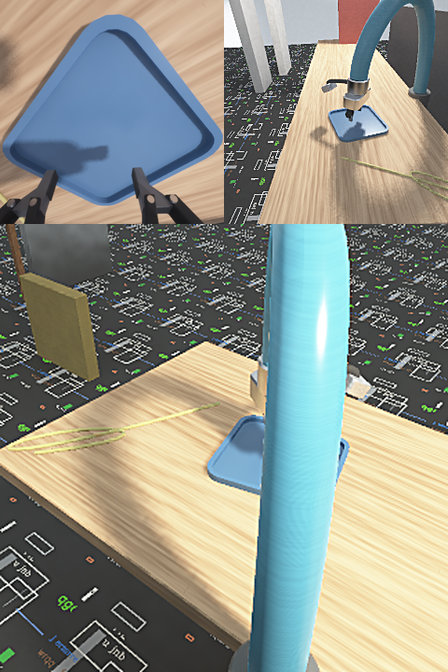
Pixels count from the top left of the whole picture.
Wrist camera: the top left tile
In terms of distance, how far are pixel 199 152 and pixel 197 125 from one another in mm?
36

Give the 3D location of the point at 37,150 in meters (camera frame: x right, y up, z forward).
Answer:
(-0.086, -0.045, 0.135)

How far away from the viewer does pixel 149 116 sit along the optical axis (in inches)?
4.75

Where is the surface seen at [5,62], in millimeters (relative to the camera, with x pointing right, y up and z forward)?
(-87, 40, 92)

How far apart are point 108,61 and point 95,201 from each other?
19.0cm

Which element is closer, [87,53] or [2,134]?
[87,53]

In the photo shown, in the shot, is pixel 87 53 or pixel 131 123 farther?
pixel 131 123

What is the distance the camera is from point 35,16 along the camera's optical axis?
8.0 centimetres

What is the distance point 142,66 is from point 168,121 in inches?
2.40

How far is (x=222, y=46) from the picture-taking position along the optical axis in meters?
0.098

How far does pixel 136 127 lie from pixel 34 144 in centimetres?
11.4

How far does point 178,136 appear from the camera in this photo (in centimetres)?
13.4

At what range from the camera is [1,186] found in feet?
0.556

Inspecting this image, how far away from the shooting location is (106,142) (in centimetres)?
13.4

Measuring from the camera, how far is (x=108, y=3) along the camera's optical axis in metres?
0.080

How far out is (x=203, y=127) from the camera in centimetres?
13.0
